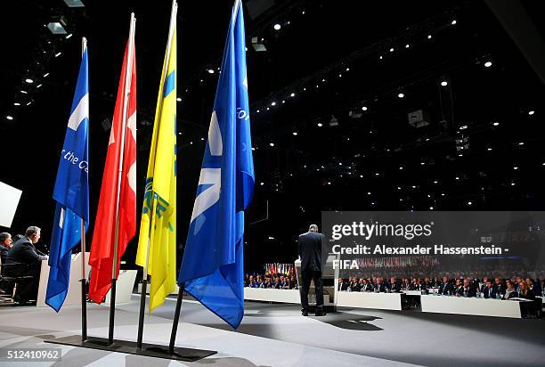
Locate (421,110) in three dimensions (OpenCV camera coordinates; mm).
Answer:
(3217, -1584, 8656)

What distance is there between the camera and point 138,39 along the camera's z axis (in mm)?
7016

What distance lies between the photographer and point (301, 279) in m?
6.61

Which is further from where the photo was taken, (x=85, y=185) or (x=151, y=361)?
(x=85, y=185)

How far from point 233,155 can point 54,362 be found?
176 cm

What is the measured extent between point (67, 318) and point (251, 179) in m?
3.57

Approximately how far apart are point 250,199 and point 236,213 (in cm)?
15

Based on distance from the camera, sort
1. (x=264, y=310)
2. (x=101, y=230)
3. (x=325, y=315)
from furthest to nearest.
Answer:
(x=264, y=310) > (x=325, y=315) > (x=101, y=230)

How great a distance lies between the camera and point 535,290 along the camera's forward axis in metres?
7.62

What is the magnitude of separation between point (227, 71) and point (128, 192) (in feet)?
4.29

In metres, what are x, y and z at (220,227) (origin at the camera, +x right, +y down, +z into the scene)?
(-0.35, 0.29, 2.68)

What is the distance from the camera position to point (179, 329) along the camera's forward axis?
4.29 metres

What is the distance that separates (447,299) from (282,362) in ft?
16.5

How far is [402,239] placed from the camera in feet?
33.4

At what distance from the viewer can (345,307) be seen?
7.53 meters

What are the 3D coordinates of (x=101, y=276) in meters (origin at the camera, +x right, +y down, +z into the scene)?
(-1.44, 0.78, 3.38)

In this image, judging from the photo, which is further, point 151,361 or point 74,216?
point 74,216

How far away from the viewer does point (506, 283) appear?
7578mm

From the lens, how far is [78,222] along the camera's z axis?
358cm

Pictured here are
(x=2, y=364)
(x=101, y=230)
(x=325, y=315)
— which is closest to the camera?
(x=2, y=364)

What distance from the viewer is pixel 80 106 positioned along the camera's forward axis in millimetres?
3646

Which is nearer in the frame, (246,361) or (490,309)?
(246,361)

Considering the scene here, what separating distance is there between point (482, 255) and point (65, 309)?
9089 millimetres
